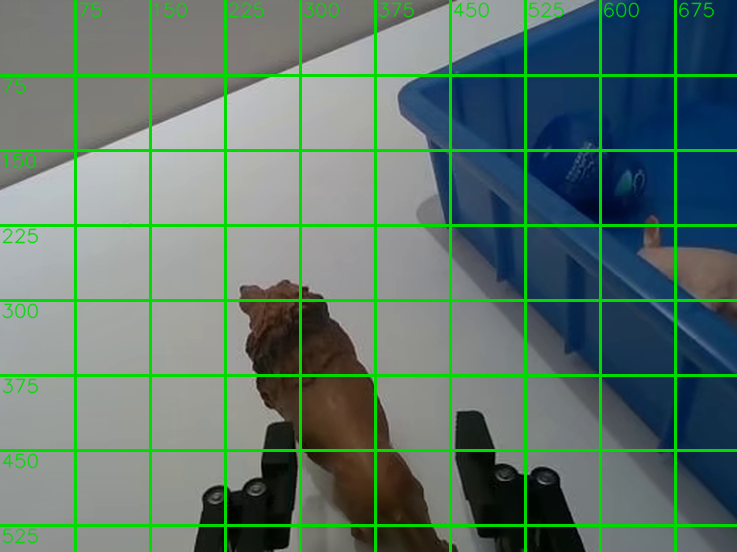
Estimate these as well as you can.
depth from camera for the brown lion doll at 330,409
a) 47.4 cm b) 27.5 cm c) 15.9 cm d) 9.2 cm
c
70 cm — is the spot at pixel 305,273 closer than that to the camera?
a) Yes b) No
a
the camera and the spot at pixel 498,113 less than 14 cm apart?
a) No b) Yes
a
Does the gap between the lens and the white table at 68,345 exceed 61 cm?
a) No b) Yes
a
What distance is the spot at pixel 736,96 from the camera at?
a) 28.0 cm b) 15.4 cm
a
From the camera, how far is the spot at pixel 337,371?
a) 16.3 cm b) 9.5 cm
a
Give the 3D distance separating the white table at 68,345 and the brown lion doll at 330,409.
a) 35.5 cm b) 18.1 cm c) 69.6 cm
b
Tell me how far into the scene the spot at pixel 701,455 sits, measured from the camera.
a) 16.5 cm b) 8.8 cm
a
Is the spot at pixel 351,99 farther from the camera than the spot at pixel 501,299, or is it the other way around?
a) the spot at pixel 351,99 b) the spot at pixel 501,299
a
